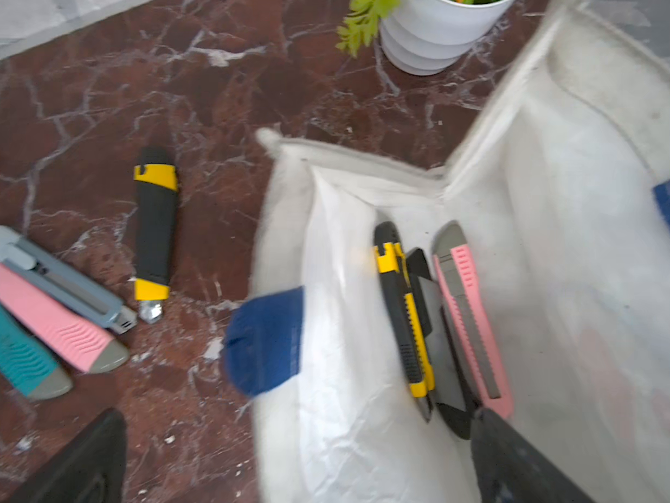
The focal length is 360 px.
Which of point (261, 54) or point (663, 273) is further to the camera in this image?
point (261, 54)

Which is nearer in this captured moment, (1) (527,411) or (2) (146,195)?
(2) (146,195)

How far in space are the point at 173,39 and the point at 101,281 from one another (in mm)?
262

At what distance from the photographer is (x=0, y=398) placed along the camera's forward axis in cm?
30.5

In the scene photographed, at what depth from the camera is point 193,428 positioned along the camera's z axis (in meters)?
0.324

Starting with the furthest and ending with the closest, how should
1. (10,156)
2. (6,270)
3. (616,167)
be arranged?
1. (10,156)
2. (6,270)
3. (616,167)

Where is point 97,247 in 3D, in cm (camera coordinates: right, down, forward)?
(-23.4, -0.4, 33.7)

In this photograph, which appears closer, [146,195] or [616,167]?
[616,167]

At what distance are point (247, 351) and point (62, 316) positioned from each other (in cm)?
26.3

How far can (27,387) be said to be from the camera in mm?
297

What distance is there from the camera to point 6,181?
33.5 centimetres

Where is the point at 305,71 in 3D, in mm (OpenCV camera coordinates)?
(-34, -191, 400)

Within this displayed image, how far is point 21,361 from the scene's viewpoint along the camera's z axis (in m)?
0.299

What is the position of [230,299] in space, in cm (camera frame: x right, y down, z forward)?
(-10.2, 4.2, 34.7)

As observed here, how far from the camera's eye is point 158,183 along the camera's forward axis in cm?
33.7

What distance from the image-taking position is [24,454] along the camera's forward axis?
0.301 metres

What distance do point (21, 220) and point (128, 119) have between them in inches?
5.51

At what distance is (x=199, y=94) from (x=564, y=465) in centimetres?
47.0

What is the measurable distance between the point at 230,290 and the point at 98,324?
4.72 inches

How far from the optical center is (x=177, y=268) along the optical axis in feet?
1.130

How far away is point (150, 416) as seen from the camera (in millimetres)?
321

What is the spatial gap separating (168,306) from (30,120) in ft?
0.791

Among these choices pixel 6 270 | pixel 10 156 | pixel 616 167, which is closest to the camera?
pixel 616 167
